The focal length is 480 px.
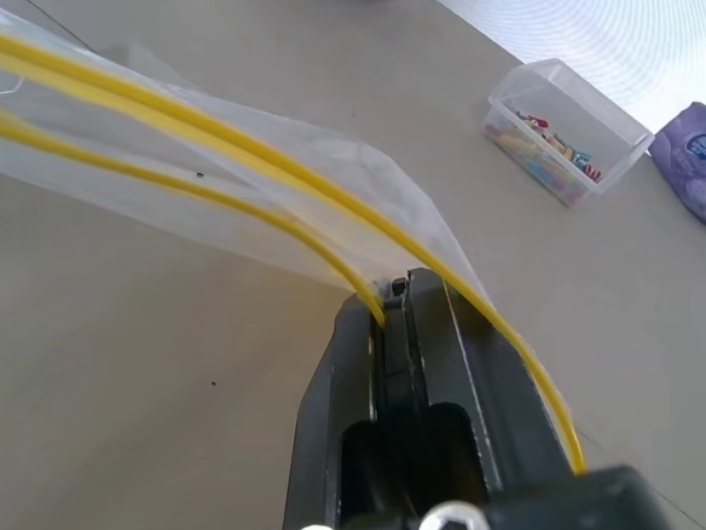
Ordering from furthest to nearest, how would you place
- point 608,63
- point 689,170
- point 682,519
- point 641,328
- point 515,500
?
point 608,63 → point 689,170 → point 641,328 → point 682,519 → point 515,500

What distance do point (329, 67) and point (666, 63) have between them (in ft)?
1.727

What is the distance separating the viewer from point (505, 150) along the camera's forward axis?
0.348m

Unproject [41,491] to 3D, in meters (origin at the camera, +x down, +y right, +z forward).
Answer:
(0.054, -0.073, 0.112)

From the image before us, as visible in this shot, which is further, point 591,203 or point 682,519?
point 591,203

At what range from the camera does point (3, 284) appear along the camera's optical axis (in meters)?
0.137

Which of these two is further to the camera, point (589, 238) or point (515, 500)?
point (589, 238)

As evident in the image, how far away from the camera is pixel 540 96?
0.398m

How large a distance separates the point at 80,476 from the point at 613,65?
74.7cm

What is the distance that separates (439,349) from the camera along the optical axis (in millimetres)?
67

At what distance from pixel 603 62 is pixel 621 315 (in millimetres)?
520

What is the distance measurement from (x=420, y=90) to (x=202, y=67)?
0.552 ft

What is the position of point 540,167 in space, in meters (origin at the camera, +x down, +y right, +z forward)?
(-0.070, 0.135, 0.337)

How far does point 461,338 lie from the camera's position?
6.8 centimetres

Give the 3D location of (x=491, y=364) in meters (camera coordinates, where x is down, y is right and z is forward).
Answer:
(0.014, 0.019, 0.064)

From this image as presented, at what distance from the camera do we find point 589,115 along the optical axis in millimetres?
390

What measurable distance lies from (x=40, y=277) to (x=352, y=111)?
0.202 meters

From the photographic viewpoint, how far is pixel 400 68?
36.6 centimetres

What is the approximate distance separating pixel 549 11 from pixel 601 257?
508 millimetres

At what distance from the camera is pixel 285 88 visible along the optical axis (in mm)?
276

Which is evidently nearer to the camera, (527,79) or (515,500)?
(515,500)

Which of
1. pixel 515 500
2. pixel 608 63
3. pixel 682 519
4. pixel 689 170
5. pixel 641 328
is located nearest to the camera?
pixel 515 500

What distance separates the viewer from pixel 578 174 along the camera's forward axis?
323 millimetres
